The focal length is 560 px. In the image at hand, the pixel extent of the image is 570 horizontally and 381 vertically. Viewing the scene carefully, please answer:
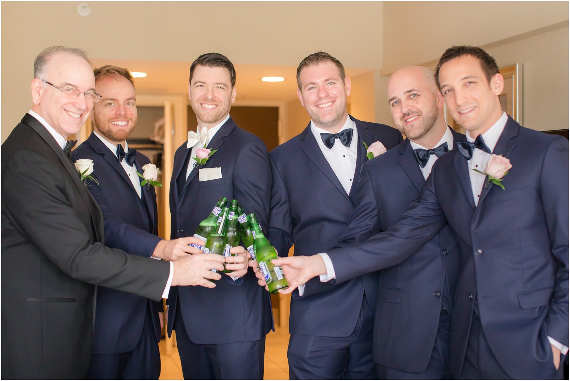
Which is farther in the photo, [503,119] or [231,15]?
[231,15]

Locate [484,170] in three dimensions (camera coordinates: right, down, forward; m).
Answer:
(0.78, -0.08, 2.20)

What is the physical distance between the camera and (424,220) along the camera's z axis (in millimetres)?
2477

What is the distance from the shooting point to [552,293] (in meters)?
2.05

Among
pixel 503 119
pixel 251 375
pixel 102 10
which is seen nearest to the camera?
pixel 503 119

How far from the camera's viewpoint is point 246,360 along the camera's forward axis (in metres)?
2.66

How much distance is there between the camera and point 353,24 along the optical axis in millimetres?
5668

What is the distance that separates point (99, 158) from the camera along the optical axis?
9.75 ft

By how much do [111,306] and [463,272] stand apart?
1674 millimetres

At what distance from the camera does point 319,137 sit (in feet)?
9.87

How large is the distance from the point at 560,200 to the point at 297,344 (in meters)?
1.39

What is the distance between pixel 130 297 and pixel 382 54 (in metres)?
3.93

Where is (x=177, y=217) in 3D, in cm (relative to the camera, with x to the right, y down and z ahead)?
(-54, 13, 280)

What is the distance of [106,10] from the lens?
16.7 feet

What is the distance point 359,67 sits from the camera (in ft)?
18.7

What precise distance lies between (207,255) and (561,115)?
101 inches

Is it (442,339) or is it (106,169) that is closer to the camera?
(442,339)

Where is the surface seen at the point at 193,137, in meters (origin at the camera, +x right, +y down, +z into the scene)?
(-0.47, -0.27, 2.86)

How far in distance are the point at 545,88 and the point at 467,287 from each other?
7.08ft

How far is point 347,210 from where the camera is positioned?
2775 millimetres

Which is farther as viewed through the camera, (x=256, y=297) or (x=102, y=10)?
(x=102, y=10)

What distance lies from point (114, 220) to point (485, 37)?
3.03 metres

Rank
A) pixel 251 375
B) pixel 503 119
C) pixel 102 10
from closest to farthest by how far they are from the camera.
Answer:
pixel 503 119, pixel 251 375, pixel 102 10
